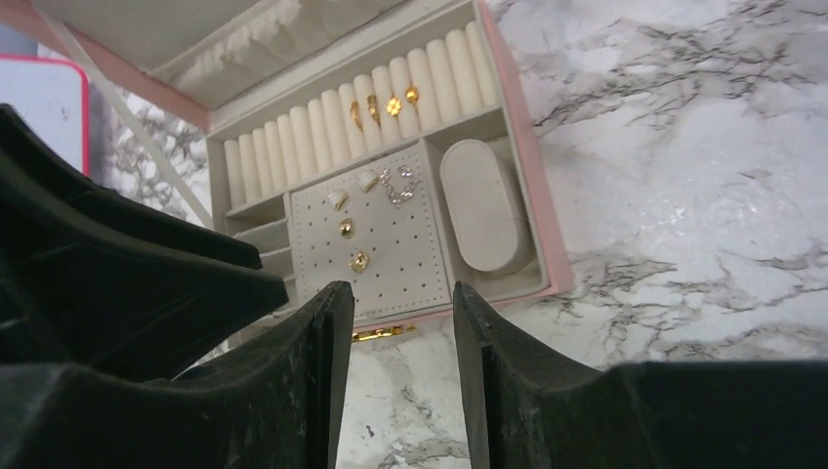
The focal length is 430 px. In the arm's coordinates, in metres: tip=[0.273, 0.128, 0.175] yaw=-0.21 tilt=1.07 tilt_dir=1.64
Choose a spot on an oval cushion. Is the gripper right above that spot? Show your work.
Oval cushion: pixel (483, 205)
Spot straight below the gripper: (516, 291)
Gap right in the image: about 0.006 m (measured parallel to the ground, though from here the point appears left of the landing spot)
Gap up in the image: about 0.044 m
Image right, in the arm's axes = (cos(yaw), sin(yaw)) = (cos(-0.21), sin(-0.21)) = (0.978, -0.208)
Image up, in the arm's axes = (-sin(yaw), cos(yaw)) = (0.208, 0.978)
Move = gap right * image right + gap up * image up = 0.006 * (0.978, -0.208) + 0.044 * (0.208, 0.978) = (0.015, 0.042) m
Goal = tip + move = (0.273, 0.128) + (0.015, 0.042) = (0.288, 0.170) m
Distance to move = sqrt(0.015^2 + 0.042^2) = 0.045 m
Lined up (within 0.02 m)? 0.045 >= 0.02, so no
